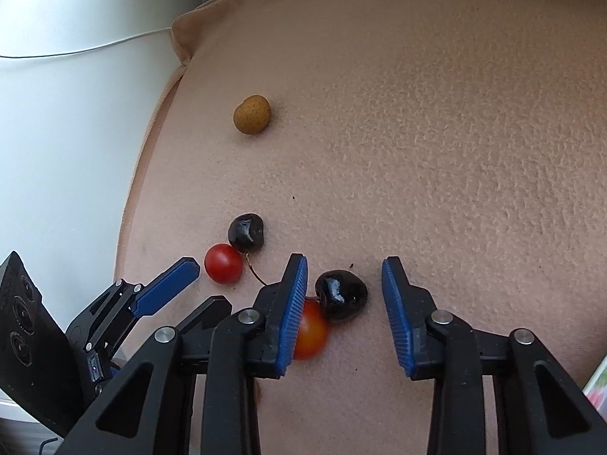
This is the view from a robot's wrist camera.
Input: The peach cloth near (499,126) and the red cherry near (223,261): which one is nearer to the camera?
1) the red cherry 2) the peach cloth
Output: 2)
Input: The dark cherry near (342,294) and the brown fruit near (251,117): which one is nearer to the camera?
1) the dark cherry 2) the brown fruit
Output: 1)
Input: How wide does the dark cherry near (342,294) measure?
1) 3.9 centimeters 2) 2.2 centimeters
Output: 2)
